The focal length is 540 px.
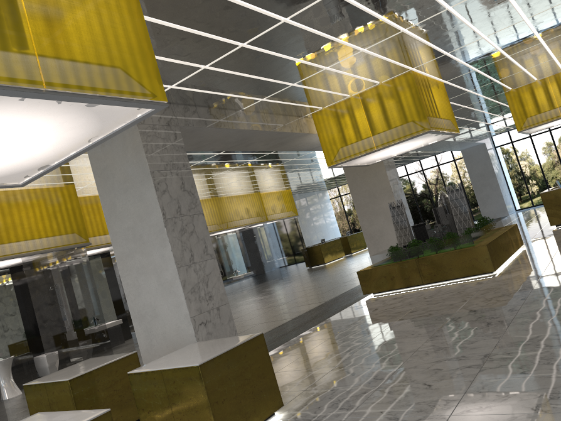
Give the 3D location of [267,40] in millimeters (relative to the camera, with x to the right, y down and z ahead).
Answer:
(-259, -3083, 10017)

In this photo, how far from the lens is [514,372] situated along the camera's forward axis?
7349 millimetres

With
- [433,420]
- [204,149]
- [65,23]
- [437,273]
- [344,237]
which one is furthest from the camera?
[344,237]

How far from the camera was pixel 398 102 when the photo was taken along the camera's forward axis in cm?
1611

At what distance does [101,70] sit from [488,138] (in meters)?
42.4

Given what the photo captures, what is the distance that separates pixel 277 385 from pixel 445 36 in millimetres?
9621

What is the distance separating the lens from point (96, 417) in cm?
487

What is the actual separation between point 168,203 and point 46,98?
6.12 m

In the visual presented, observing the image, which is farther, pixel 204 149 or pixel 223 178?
pixel 223 178

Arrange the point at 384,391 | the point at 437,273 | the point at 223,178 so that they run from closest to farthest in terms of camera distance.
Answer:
1. the point at 384,391
2. the point at 437,273
3. the point at 223,178

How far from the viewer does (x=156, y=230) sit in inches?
413

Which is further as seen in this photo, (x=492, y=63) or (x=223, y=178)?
(x=223, y=178)

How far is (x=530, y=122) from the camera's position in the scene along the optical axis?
24.8 metres

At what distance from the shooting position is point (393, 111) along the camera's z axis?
16201 millimetres

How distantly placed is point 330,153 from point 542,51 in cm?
741

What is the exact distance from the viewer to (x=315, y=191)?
49.1 metres

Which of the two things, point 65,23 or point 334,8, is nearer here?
point 65,23

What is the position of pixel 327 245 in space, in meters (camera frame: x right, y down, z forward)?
(3.35, 2.60, 41.31)

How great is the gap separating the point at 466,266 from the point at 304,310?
498cm

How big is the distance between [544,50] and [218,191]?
51.3 ft

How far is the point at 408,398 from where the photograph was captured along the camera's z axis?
23.6 feet

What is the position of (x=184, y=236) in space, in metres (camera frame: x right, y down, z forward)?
(-1.94, 0.53, 10.80)

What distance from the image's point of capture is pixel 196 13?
799cm
